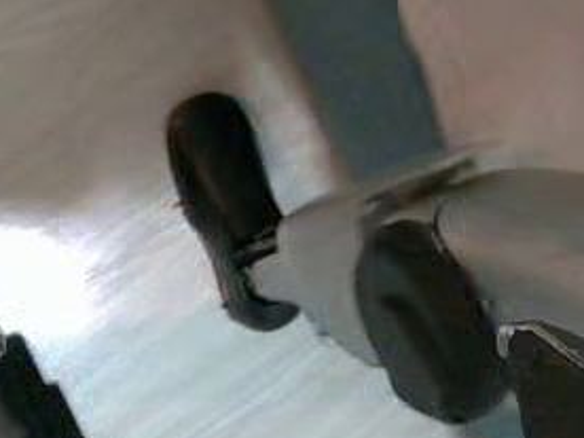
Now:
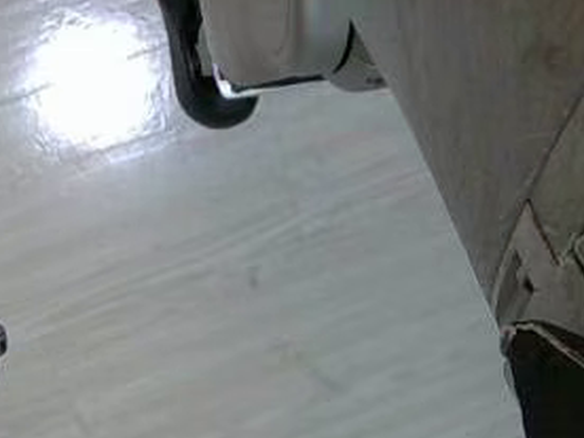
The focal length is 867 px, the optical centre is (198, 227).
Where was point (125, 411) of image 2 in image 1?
out of view
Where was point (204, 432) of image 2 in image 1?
out of view
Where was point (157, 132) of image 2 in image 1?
out of view
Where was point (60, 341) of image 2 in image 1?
out of view
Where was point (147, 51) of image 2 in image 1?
out of view
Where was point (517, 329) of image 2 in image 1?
on the gripper
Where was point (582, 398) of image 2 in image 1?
on the gripper
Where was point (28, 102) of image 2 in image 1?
out of view
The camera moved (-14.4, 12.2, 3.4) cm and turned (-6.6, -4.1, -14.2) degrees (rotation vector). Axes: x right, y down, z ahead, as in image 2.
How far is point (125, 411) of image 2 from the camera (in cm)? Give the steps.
In image 1: out of view, so can't triangulate
Estimated depth ≈ 66.2 cm
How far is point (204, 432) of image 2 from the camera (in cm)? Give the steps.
In image 1: out of view, so can't triangulate
Estimated depth ≈ 67.6 cm
